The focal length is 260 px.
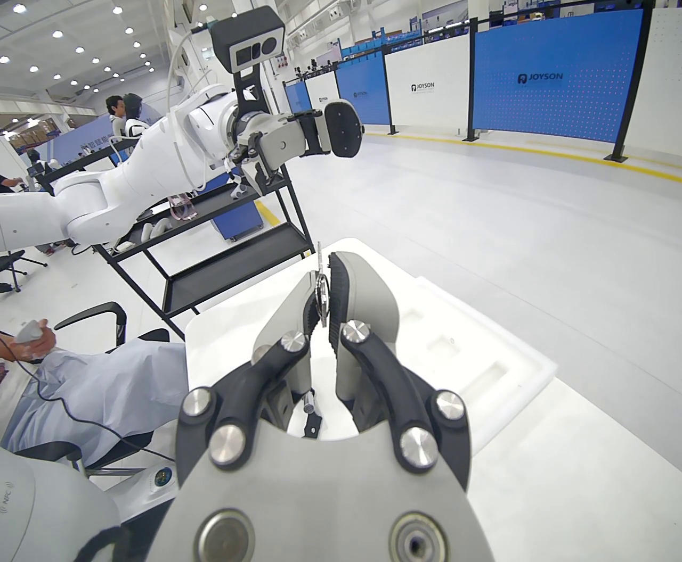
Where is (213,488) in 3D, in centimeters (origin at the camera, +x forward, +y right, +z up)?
(5.2, -2.6, -4.7)

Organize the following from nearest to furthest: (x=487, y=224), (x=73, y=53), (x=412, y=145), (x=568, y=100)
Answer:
(x=487, y=224), (x=568, y=100), (x=412, y=145), (x=73, y=53)

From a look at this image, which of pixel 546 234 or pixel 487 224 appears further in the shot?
pixel 487 224

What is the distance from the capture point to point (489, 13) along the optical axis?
2.397 m

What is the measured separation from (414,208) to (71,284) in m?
3.682

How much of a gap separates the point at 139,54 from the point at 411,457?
773.5 cm

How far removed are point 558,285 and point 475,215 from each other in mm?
786

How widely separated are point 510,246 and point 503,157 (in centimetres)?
151.3

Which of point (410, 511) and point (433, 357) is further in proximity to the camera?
point (433, 357)

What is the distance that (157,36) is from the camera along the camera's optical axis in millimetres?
4793

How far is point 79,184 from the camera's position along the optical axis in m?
0.416

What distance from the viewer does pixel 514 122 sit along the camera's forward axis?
2.534 meters

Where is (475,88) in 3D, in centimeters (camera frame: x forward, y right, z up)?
(265.6, 155.4, 201.0)

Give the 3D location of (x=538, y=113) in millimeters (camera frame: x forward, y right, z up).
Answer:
(2320, 2002, 1540)

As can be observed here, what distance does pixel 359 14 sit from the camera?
4247mm

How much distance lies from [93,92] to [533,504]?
8036 millimetres

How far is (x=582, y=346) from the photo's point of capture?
964mm

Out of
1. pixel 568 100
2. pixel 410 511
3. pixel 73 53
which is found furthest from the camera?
pixel 73 53

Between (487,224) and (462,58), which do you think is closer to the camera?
(487,224)

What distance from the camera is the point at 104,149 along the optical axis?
2.611 feet

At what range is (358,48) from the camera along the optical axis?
363.9cm

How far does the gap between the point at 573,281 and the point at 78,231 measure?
1.835 meters

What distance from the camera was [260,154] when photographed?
27.6cm
